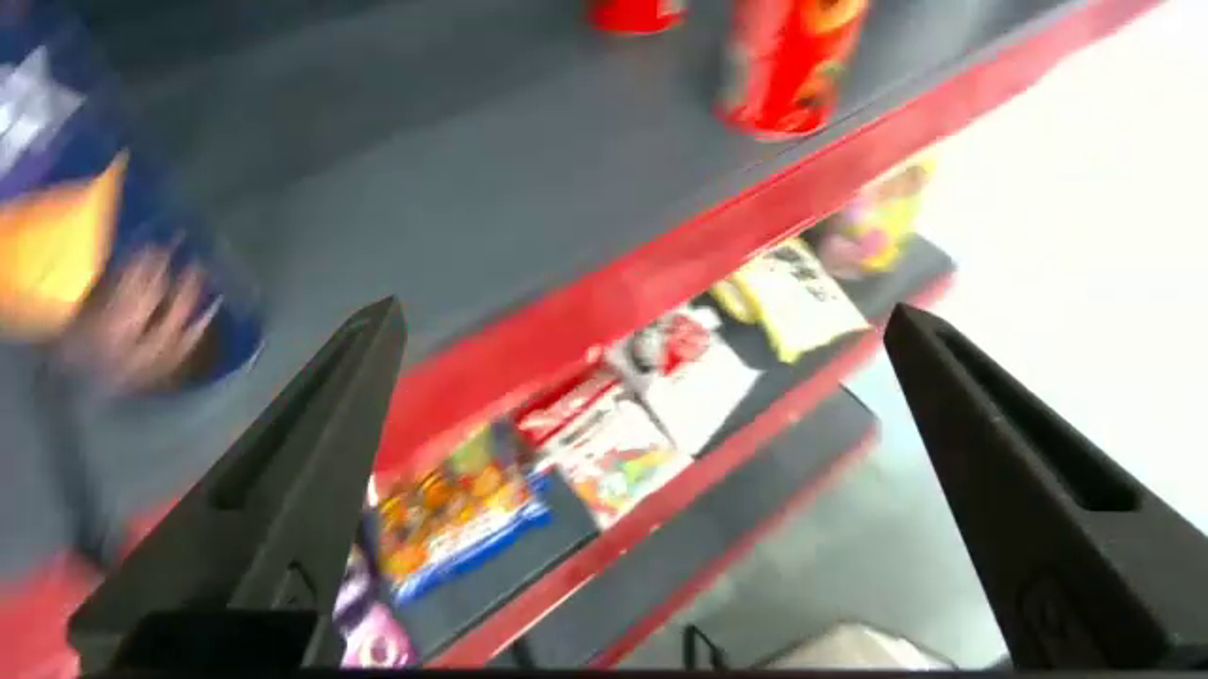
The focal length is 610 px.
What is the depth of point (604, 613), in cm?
96.8
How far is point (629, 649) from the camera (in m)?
0.950
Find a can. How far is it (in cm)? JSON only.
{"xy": [789, 48], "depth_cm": 31.2}
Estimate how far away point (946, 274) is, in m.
0.876
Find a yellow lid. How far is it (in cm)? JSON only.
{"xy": [57, 223], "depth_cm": 16.5}
